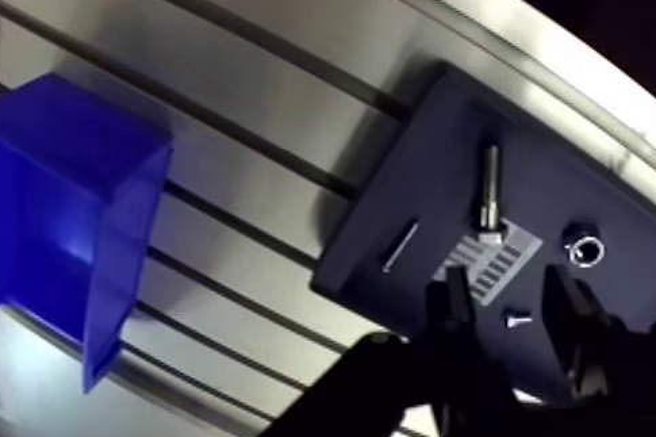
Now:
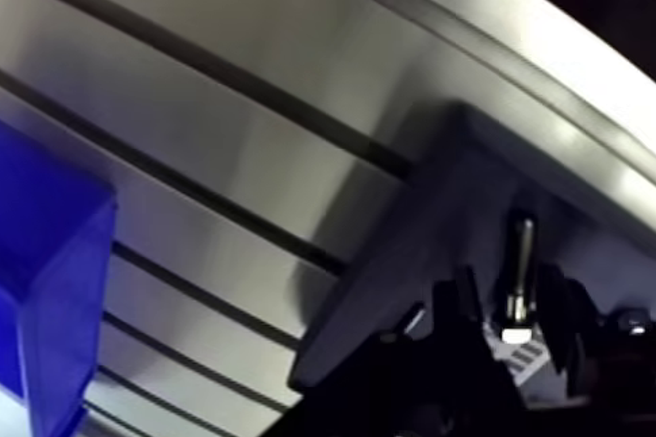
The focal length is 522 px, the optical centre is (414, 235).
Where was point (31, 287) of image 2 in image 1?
[114, 194]
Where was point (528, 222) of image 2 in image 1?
[494, 148]
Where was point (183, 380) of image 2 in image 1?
[213, 308]
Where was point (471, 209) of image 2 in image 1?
[453, 141]
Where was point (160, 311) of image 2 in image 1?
[200, 242]
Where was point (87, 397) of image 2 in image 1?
[122, 333]
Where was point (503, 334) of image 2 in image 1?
[479, 237]
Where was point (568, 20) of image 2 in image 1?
[521, 1]
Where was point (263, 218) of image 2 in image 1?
[292, 156]
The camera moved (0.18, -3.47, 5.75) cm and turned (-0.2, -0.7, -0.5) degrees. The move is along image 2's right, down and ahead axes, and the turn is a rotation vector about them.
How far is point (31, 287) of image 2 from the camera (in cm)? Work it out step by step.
In image 1: (114, 194)
Lens distortion: too large to triangulate
Depth by eye ≈ 13.4 cm
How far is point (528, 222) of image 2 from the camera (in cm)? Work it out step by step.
In image 1: (494, 148)
Lens distortion: small
Without the rotation = (494, 148) rotated by (0.2, 0.7, 0.5) degrees = (501, 147)
Shift in y = 147 - 222 = -75 px
Pixels from centre = 147 - 235 = -88 px
Depth = (focal length · move down - pixels from centre · move ahead) / shift = (522 · (-3.47) - (-88) · 5.75) / (-75) = (-1811.34 - (-506)) / (-75) = -1305.34 / (-75) = 17.4 cm
